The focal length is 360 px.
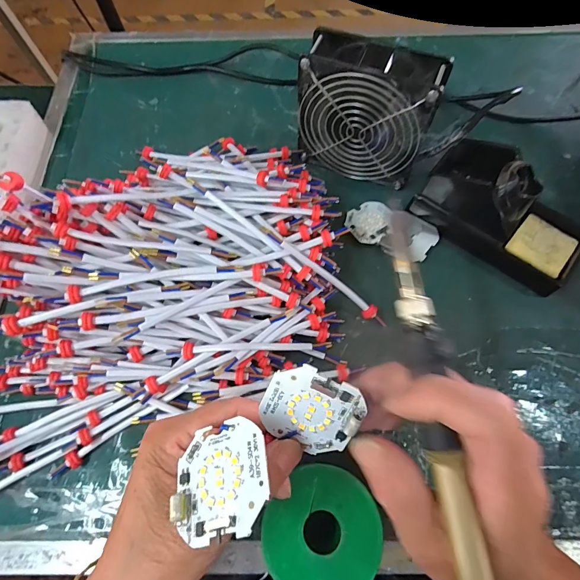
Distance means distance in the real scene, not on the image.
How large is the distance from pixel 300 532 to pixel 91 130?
0.457 meters

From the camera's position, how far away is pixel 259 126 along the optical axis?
0.416 m

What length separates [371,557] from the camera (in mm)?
198

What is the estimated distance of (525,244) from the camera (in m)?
0.330

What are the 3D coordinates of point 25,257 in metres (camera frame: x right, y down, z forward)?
(-0.183, -0.023, 0.246)

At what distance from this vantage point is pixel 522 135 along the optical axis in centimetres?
40.8

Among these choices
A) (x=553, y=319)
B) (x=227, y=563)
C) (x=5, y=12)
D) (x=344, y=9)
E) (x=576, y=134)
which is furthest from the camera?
(x=344, y=9)

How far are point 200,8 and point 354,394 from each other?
2.158 m

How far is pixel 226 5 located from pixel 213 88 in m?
1.711

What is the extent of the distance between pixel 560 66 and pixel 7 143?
64.4cm

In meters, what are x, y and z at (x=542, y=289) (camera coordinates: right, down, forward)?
(0.230, -0.001, 0.324)

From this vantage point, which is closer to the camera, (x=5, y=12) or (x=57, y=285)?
(x=57, y=285)

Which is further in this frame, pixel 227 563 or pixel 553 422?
pixel 553 422

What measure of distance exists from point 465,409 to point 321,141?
296 mm

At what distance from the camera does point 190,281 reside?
0.276 metres

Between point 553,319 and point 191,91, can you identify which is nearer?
point 553,319

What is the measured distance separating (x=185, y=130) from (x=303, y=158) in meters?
0.147

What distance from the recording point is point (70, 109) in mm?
435

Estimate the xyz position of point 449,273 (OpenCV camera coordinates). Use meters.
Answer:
(0.152, -0.015, 0.338)

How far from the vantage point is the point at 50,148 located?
1.346 feet

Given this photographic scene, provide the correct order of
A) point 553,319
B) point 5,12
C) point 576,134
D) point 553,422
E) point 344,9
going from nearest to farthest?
point 553,422
point 553,319
point 576,134
point 5,12
point 344,9

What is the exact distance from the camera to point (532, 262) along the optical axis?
32.5cm

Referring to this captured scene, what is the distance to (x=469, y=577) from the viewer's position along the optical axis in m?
0.136
